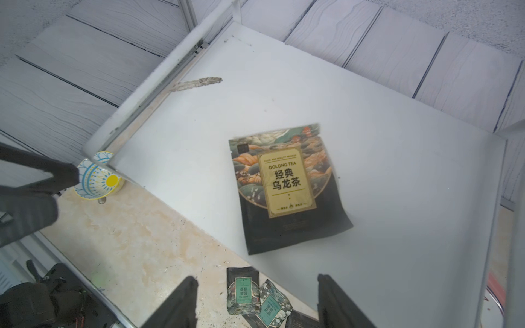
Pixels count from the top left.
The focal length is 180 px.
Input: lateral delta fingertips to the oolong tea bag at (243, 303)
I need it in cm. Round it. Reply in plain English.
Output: Measured left/right from the fingertips, the oolong tea bag at (243, 303) sits 4 centimeters left.
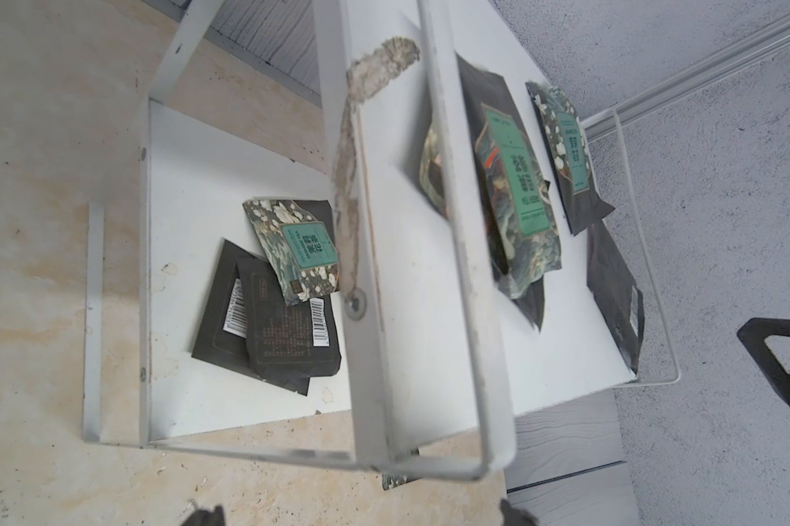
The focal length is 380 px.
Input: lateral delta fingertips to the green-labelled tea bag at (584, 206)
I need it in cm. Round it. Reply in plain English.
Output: Measured left/right from the fingertips, the green-labelled tea bag at (584, 206) sits 14 centimeters right.
